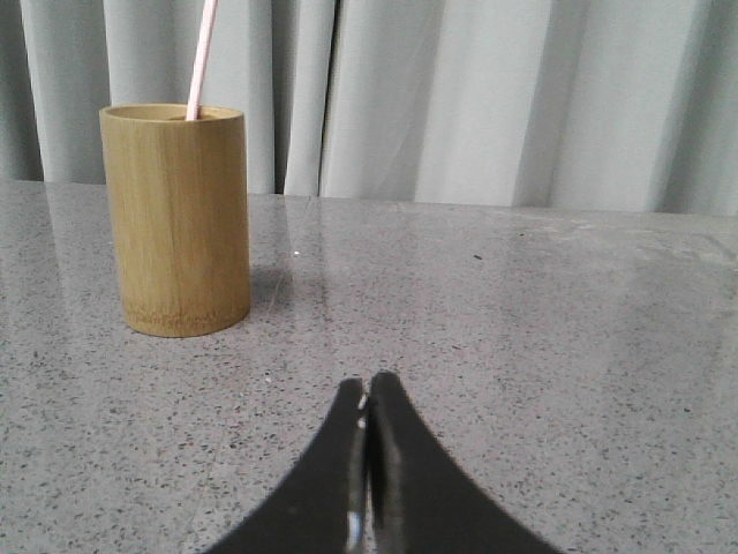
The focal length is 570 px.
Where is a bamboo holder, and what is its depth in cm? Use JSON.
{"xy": [175, 172], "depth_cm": 30.7}
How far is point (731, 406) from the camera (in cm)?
30.9
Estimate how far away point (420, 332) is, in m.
0.370
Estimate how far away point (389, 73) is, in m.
0.651
